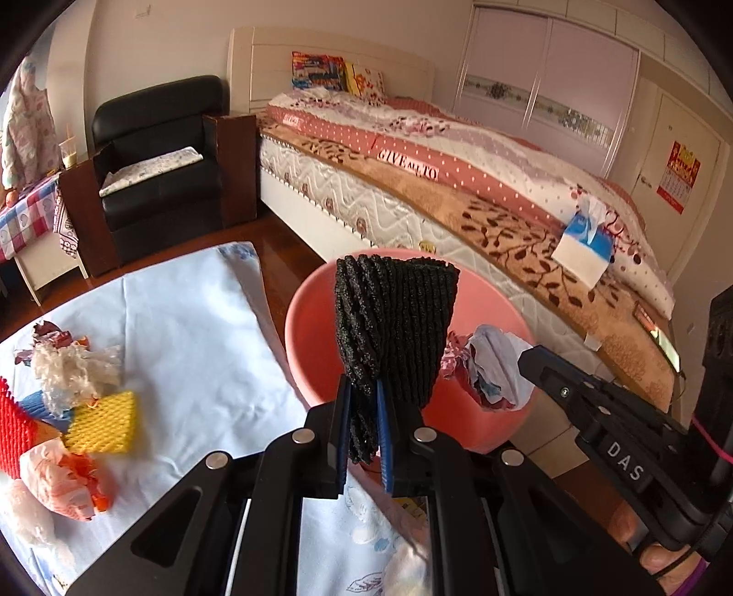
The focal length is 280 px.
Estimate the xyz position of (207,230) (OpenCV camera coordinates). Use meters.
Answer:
(-0.729, -0.374, 1.131)

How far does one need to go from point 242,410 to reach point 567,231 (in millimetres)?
522

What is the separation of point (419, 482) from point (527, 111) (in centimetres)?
298.5

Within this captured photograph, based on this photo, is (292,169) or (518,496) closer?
(518,496)

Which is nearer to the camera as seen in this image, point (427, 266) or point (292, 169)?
point (427, 266)

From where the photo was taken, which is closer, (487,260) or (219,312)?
(219,312)

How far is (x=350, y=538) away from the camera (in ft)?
0.436

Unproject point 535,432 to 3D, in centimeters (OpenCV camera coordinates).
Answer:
(36.6, 26.0, 48.6)

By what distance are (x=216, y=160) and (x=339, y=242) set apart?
70.4cm

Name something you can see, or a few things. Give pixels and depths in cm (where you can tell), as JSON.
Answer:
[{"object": "yellow foam net", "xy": [103, 422]}, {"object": "tabletop", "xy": [192, 330], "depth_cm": 23.2}, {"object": "black foam net sleeve", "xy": [394, 330]}, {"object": "bed", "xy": [458, 184], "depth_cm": 53.7}, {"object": "red foam net", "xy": [16, 431]}, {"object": "blue tissue box", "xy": [584, 250], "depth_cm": 35.7}]

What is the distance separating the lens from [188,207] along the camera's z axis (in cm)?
99.0

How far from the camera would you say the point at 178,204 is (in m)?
0.945

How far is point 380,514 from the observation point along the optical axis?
14.2 cm

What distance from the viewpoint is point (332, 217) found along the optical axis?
2.755ft

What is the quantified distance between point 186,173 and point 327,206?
2.188 feet

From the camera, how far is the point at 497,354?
17.9 cm

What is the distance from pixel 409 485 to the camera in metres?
0.065

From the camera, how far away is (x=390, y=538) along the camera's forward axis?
13.0cm
